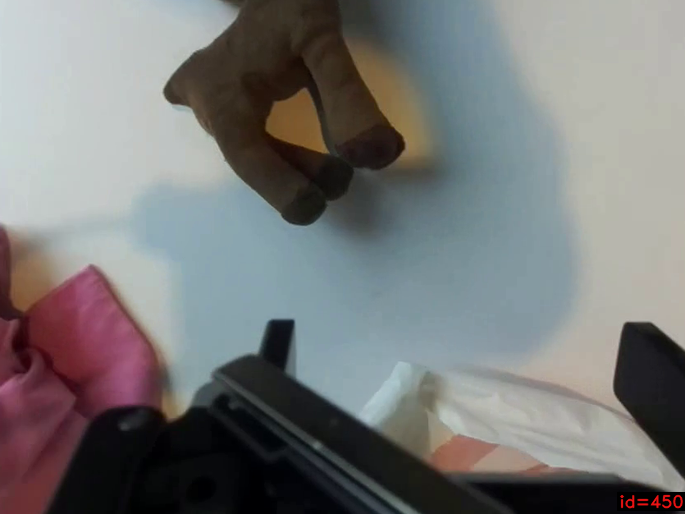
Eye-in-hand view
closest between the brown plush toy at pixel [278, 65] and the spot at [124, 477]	the spot at [124, 477]
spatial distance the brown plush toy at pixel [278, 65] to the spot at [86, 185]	5.9 inches
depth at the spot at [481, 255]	15.2 inches
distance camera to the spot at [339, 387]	15.4 inches
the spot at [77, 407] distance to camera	15.1 inches
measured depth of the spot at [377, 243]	15.2 inches
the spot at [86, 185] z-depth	15.1 inches
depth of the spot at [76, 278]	15.1 inches
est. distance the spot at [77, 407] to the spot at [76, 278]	3.2 inches
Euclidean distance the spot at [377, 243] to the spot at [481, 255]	2.6 inches
